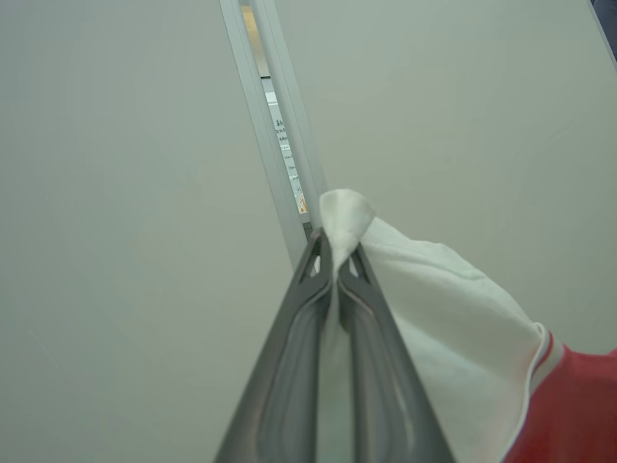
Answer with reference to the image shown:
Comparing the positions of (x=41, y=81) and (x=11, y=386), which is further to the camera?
(x=41, y=81)

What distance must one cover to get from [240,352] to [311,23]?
1.745 ft

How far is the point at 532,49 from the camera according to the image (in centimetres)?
60.8

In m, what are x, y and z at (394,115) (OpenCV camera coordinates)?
(0.149, -0.202, 0.533)

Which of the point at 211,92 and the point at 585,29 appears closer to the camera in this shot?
the point at 211,92

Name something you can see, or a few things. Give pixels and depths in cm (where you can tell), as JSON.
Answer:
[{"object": "garment", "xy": [616, 399]}, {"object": "metal frame post", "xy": [261, 128], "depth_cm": 46.4}]

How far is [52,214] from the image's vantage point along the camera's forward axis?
37.1cm

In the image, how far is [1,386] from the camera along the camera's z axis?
0.329m

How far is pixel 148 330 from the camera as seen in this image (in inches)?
14.84

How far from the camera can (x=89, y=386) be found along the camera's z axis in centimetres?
35.1

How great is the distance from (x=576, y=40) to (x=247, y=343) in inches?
34.72

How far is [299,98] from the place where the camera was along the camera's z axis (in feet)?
1.616

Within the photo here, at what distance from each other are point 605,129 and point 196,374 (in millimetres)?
981

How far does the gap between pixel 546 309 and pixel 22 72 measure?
88.1 cm

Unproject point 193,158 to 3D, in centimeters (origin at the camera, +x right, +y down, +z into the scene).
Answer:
(-15.6, -10.0, 42.9)

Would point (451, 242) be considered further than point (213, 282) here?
Yes

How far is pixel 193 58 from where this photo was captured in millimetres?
453

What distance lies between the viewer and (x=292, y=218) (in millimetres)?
451
